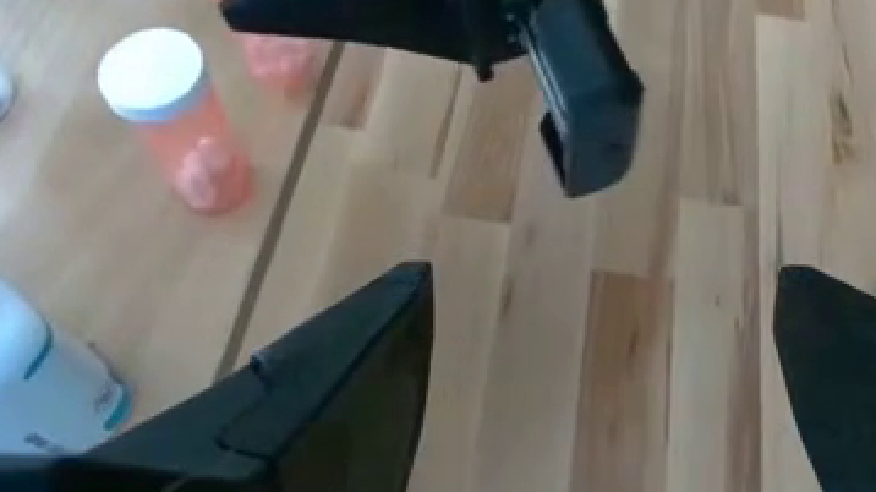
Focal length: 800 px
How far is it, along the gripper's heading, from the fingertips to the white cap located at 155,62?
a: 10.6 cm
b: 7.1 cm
a
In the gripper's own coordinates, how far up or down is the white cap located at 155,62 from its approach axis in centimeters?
1.1 cm up
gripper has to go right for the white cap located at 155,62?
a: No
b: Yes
a
